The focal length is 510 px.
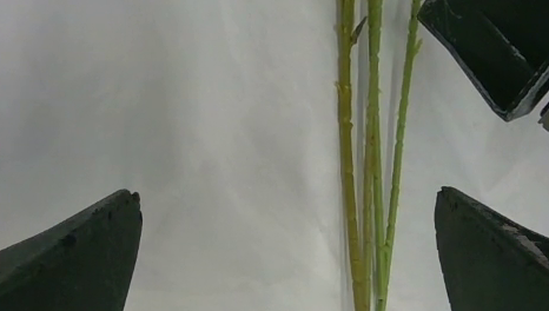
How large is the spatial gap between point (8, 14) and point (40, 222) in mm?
79

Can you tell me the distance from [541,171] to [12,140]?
1.217 ft

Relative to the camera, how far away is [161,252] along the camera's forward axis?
225 millimetres

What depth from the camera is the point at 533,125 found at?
15.39 inches

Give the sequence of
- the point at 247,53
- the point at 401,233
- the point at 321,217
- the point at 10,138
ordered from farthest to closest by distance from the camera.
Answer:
the point at 401,233, the point at 321,217, the point at 247,53, the point at 10,138

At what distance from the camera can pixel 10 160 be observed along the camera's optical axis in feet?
0.63

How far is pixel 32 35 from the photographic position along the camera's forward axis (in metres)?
0.20

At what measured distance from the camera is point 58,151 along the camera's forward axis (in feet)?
0.66

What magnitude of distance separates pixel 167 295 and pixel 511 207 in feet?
0.88

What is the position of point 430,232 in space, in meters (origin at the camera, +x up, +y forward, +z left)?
(-0.049, 0.323, -0.100)

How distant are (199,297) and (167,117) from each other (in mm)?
83

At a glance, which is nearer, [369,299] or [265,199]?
[265,199]

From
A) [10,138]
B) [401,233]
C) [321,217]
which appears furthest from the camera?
[401,233]

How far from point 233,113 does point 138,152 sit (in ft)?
0.17

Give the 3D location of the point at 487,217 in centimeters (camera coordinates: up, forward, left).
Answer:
(-1.4, 11.3, -4.8)

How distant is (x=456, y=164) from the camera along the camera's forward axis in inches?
13.35

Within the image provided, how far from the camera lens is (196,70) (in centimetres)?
23.5

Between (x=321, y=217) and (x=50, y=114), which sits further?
(x=321, y=217)

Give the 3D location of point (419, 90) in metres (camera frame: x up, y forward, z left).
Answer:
(0.042, 0.321, -0.093)

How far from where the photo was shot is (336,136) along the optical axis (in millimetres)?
283

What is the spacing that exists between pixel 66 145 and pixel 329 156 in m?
0.14

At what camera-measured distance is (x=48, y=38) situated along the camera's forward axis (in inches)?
7.85

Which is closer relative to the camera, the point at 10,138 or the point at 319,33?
the point at 10,138
